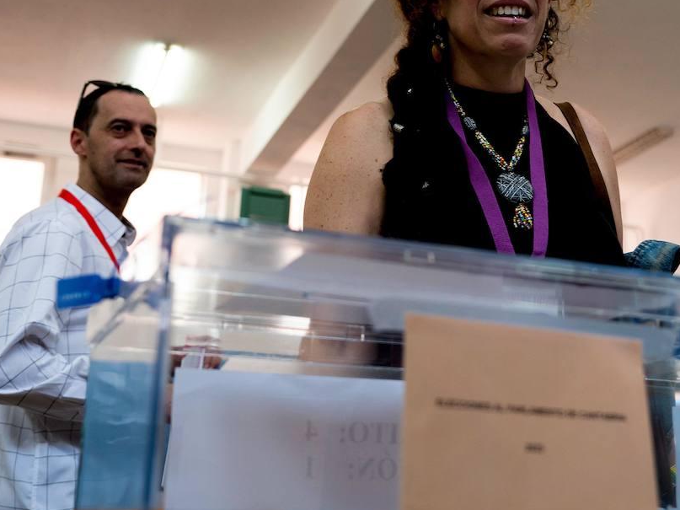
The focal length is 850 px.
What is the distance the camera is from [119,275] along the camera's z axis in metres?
0.46

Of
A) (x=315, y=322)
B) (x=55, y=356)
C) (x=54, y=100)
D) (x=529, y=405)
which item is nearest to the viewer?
(x=529, y=405)

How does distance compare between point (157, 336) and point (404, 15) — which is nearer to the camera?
point (157, 336)

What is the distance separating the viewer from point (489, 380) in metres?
0.37

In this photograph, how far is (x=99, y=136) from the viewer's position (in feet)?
6.99

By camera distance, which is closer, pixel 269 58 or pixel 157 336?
pixel 157 336

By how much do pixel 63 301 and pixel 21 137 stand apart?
8.29 meters

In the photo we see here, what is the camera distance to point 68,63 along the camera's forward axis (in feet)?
22.1

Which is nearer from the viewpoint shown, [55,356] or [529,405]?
[529,405]

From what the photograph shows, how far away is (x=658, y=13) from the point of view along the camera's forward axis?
5.34 m

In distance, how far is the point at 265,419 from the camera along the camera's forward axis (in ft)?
1.39

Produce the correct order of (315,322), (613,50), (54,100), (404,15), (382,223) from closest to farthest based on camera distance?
(315,322) < (382,223) < (404,15) < (613,50) < (54,100)

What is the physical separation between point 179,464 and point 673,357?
11.8 inches

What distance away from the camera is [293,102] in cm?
651

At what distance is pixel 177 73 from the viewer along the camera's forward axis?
6809 mm

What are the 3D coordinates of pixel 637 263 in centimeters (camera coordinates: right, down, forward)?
(24, 1, 69)

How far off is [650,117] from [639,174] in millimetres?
1505

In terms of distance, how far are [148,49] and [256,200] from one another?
9.18ft

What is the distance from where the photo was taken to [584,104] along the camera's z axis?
6.61 m

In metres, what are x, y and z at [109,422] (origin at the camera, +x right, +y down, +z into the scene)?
(-0.12, 0.09, 0.45)

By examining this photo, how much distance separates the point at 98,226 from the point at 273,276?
1.30 metres

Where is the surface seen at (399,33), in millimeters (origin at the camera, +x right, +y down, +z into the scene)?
(87, -322, 1224)

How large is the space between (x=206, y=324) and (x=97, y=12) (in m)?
5.97
